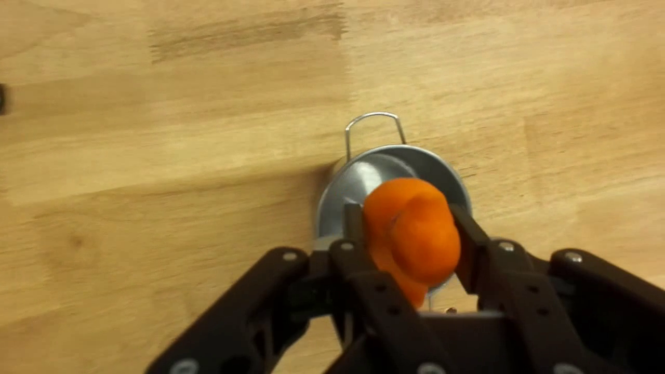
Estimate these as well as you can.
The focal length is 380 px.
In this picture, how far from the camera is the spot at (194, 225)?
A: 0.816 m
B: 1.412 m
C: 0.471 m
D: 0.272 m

D: 0.272 m

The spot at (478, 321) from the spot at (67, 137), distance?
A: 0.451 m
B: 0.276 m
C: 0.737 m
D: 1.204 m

B: 0.276 m

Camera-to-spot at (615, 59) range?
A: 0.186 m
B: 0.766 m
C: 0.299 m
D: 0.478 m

C: 0.299 m

